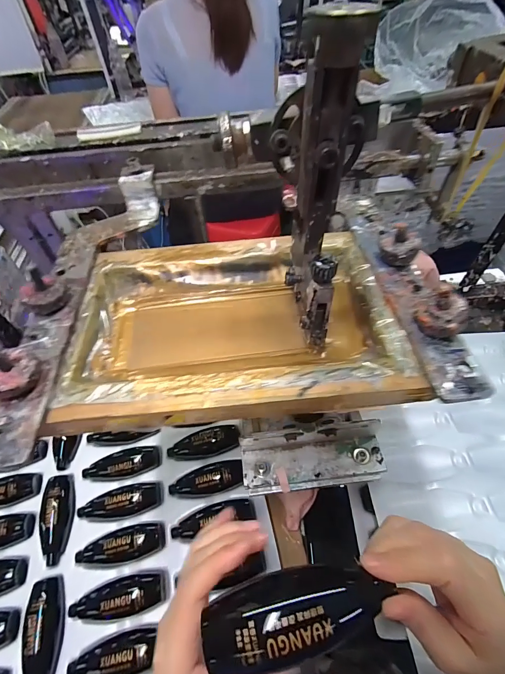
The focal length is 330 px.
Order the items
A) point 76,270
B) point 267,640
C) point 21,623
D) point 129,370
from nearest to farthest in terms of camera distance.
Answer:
1. point 267,640
2. point 129,370
3. point 76,270
4. point 21,623

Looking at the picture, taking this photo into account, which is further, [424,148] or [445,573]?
[424,148]

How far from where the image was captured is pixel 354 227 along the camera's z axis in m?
0.294

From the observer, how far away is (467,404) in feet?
1.432

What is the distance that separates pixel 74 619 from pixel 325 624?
36.4 cm

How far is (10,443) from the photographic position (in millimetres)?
184

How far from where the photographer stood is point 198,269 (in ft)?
0.936

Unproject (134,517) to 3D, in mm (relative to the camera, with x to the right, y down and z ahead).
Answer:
(-153, 234, 428)

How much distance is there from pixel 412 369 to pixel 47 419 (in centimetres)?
22.4

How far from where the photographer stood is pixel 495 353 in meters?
0.496

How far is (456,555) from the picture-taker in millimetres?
170

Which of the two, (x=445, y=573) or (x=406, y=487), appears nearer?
(x=445, y=573)

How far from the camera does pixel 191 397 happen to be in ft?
0.665

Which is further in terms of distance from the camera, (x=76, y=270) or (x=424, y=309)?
(x=76, y=270)

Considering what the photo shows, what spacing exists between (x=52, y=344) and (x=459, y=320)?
265 millimetres

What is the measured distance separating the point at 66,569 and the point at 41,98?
2.362 meters

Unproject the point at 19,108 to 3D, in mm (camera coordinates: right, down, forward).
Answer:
(-1287, -1263, 1821)

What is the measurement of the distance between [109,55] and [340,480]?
6.575 ft

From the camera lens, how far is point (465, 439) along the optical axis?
0.413 meters

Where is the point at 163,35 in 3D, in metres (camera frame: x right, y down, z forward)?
(-0.247, -0.834, 0.913)

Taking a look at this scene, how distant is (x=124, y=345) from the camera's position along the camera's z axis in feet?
0.845

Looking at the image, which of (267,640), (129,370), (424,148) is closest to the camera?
(267,640)

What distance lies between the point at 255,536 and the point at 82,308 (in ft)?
0.674
